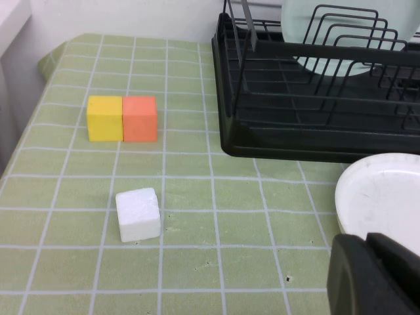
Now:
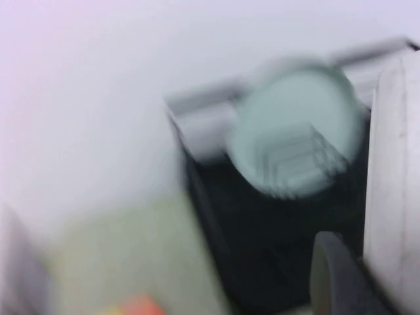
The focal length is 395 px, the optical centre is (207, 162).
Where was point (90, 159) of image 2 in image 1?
out of view
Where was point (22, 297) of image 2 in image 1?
[22, 116]
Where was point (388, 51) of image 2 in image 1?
out of view
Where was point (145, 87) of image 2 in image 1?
out of view
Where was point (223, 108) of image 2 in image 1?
out of view
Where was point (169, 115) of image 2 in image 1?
out of view
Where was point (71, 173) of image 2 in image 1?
out of view
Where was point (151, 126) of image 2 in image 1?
out of view
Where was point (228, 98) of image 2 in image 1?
out of view
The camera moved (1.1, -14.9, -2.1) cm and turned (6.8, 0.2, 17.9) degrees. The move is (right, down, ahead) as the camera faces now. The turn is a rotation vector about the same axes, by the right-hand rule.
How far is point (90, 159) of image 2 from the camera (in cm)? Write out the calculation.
In image 1: out of view, so can't triangulate
Depth by eye ~ 65.8 cm
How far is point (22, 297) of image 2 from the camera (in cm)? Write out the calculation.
In image 1: (22, 116)
Lens distortion: small
Without the rotation = (22, 116) rotated by (-6.8, -0.2, -17.9) degrees = (22, 222)
Shift in y = 222 - 297 = -75 px
Pixels from centre = 222 - 162 = 60 px
Depth = (focal length * move down - pixels from centre * move ahead) / shift = (395 * (-14.9) - 60 * (-2.1)) / (-75) = (-5885.5 - (-126)) / (-75) = -5759.5 / (-75) = 76.8 cm
